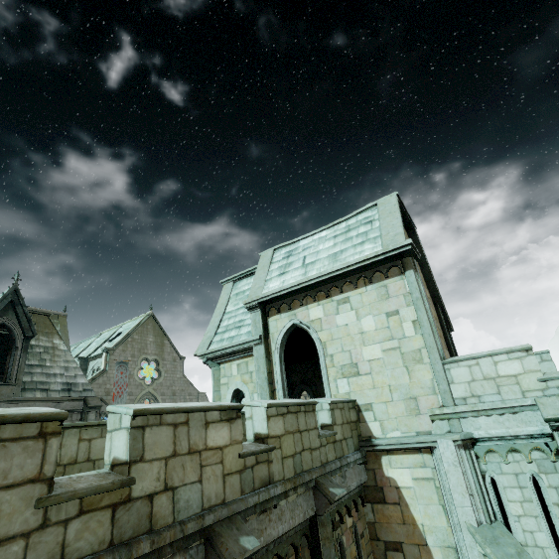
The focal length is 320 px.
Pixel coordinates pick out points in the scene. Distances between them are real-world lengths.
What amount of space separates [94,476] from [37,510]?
2.61 ft

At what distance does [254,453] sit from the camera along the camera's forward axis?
5.67 metres

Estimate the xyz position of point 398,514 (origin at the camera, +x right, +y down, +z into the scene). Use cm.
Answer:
(336, 665, 874)

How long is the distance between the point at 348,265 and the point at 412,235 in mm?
5448

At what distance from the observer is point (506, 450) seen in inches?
315

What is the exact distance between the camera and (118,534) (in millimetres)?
3517

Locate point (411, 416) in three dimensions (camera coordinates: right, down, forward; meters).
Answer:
(3.90, 4.07, 9.27)

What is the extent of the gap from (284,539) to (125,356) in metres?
39.1

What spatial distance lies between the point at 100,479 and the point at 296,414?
442 centimetres

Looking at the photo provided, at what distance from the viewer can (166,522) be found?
400cm

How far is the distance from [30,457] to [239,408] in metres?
3.23

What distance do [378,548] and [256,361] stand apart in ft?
22.4

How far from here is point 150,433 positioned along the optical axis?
423cm

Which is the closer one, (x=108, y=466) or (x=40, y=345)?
(x=108, y=466)

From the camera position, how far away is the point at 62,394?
62.1 ft

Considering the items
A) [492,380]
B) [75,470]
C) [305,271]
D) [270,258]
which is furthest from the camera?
[270,258]

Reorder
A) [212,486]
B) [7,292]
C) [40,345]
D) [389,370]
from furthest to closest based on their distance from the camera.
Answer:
[40,345]
[7,292]
[389,370]
[212,486]

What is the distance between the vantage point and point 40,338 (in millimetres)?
20477

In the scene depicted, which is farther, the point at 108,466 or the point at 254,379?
the point at 254,379

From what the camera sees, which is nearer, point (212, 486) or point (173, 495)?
point (173, 495)

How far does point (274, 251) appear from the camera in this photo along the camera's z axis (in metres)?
15.1

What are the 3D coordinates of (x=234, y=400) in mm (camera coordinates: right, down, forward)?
(-1874, 5133, 13178)

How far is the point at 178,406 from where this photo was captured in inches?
185
